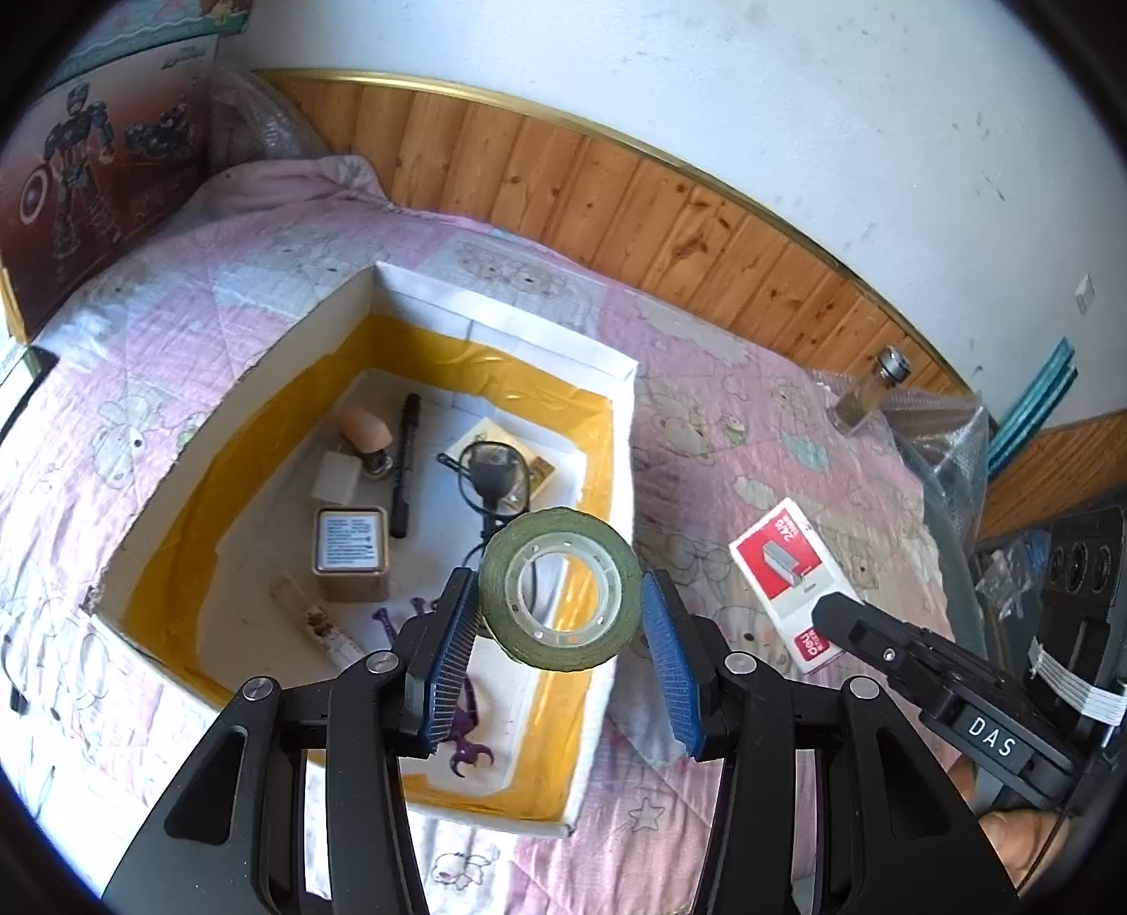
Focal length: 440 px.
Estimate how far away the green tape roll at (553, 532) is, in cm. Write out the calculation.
True size ~ 4.7 cm
Edges: (560, 507), (560, 671)
Size in the image = 671 - 507 = 164 px
Distance = focal length * true size / size in the image = 440 * 4.7 / 164 = 12.6 cm
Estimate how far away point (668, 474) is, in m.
0.434
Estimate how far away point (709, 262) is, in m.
0.629
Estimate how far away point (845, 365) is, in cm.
72.4
